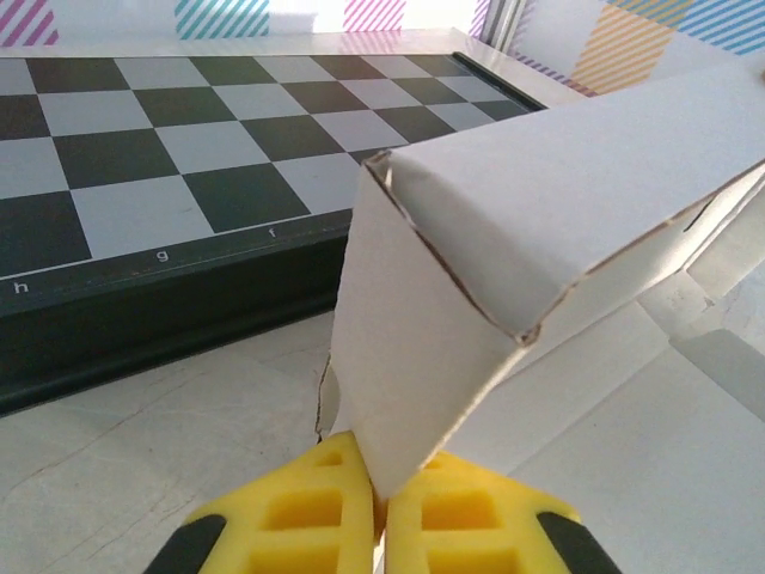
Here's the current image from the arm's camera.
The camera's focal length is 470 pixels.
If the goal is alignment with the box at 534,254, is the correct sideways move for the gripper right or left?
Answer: Right.
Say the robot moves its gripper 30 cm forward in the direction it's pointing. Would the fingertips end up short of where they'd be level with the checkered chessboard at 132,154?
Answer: No.
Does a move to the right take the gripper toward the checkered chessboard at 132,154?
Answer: No.
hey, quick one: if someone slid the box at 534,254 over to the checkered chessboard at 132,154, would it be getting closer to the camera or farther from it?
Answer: Farther.
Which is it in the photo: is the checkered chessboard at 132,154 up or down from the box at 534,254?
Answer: Up.
